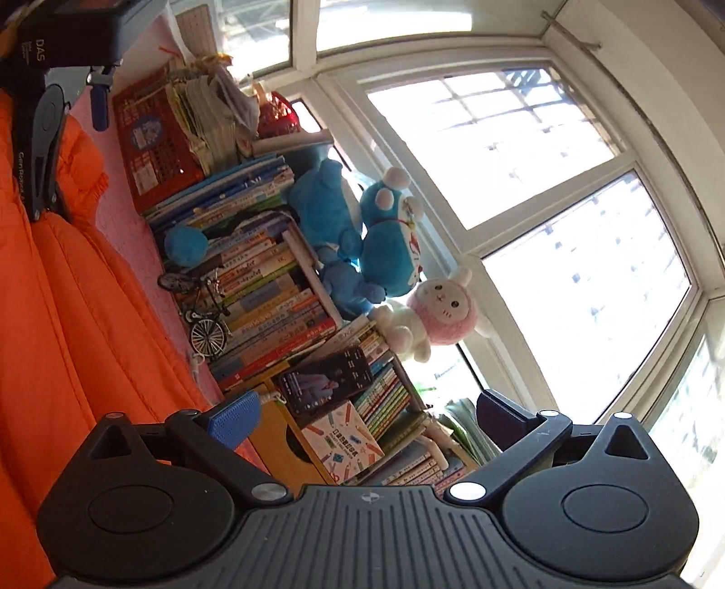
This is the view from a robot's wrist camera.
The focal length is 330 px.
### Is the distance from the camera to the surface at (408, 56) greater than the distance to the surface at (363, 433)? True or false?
True.

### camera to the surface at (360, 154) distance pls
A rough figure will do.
The surface at (360, 154) has a depth from the camera of 0.85 meters.

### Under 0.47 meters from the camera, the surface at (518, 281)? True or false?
False.

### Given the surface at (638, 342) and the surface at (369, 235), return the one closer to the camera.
Between the surface at (369, 235) and the surface at (638, 342), the nearer to the camera turns out to be the surface at (369, 235).

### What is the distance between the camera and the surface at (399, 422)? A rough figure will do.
Measured from the camera, the surface at (399, 422) is 0.63 meters away.

